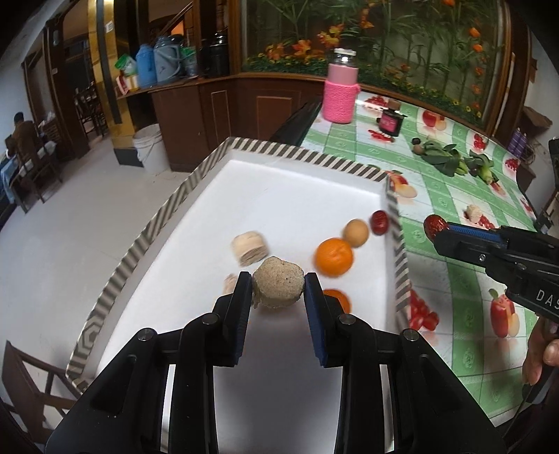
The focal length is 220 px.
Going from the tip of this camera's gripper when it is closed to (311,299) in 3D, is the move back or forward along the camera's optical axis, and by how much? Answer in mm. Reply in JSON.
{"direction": "back", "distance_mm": 36}

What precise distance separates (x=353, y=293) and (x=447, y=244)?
9.4cm

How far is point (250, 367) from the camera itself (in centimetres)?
13.3

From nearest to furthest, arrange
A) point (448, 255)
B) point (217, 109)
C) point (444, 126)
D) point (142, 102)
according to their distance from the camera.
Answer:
point (448, 255)
point (444, 126)
point (217, 109)
point (142, 102)

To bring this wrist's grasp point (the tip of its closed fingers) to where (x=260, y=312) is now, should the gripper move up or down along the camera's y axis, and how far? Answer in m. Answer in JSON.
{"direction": "down", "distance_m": 0.032}

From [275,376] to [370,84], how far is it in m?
1.45

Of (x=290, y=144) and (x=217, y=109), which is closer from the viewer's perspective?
(x=290, y=144)

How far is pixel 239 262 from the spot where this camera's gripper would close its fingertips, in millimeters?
58

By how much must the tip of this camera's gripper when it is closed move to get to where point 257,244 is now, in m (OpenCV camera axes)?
(-0.016, -0.022, 0.045)

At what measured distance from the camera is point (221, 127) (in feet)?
4.41

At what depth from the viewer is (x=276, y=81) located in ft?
3.60

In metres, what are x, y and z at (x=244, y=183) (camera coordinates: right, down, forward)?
(-0.041, -0.056, 0.265)

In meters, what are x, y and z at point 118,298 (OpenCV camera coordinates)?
(-0.132, 0.058, 0.137)

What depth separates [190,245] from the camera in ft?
0.65

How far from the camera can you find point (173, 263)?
7.23 inches

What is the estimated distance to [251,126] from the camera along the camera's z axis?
54.15 inches

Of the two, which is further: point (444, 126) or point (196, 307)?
point (444, 126)

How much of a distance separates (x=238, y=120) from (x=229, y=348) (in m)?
1.54

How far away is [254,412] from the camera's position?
110 mm

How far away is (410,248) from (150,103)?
2104 mm

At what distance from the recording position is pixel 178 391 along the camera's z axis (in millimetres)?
43

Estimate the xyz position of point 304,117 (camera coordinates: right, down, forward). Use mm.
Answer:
(65, -260, 456)

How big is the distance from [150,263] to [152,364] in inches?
5.78

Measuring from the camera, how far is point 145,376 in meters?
0.04

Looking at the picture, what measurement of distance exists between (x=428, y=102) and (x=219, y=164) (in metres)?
1.42

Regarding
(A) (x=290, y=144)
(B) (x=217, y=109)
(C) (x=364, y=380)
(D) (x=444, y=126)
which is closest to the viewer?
(C) (x=364, y=380)

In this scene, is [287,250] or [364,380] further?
[287,250]
